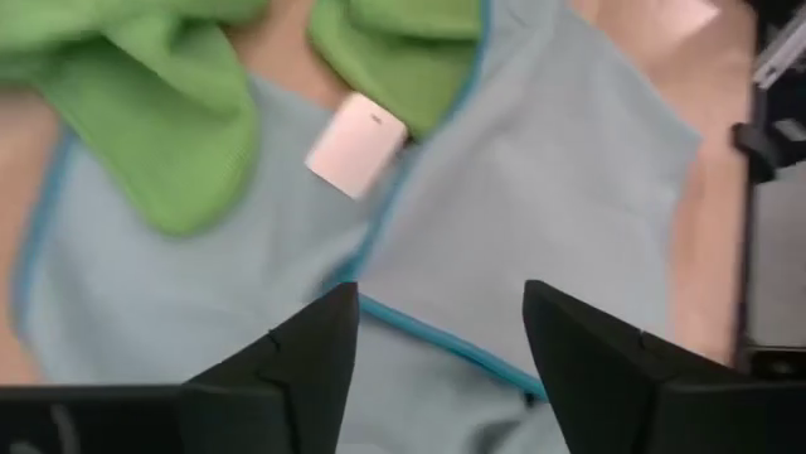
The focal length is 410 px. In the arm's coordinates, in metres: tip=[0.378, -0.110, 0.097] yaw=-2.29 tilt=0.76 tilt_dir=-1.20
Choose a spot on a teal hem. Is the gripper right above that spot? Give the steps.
Teal hem: pixel (440, 339)
Spot straight below the gripper: (344, 328)
Error right in the image ≈ 0.043 m
Error up in the image ≈ -0.005 m
Image right, in the arm's axes = (cos(yaw), sin(yaw)) = (cos(-2.29), sin(-2.29)) = (-0.659, -0.752)
Image up, in the arm's axes = (-sin(yaw), cos(yaw)) = (0.752, -0.659)
Move = error right × image right + error up × image up = 0.043 × (-0.659, -0.752) + (-0.005) × (0.752, -0.659) = (-0.032, -0.029) m
Target = tip + move = (0.378, -0.110) + (-0.032, -0.029) = (0.346, -0.139) m
Length of the move = √((-0.032)² + (-0.029)²) = 0.043 m
Lined up (within 0.02 m)? 0.043 ≥ 0.02, so no
